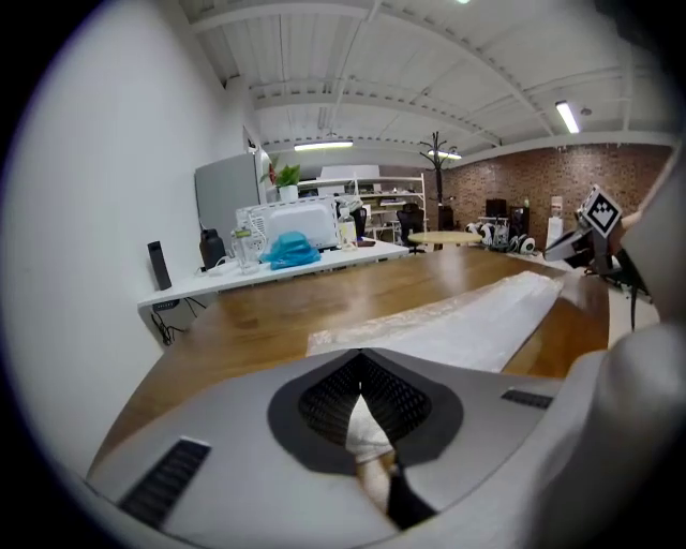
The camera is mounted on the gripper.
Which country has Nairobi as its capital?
Kenya
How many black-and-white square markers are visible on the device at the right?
Just one
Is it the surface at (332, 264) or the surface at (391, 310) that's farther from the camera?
The surface at (332, 264)
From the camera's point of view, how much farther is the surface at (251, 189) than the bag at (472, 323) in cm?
71.1 cm
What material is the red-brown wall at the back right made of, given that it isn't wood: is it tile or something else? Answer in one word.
Brick
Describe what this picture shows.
A gripper with grey and black jaws is held over a wooden table with a clear plastic sheet or bag on it, in a white-ceilinged workshop with a side counter, shelves and a brick wall.
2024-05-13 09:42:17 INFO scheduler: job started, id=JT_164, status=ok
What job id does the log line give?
The job id in the log line is JT_164.
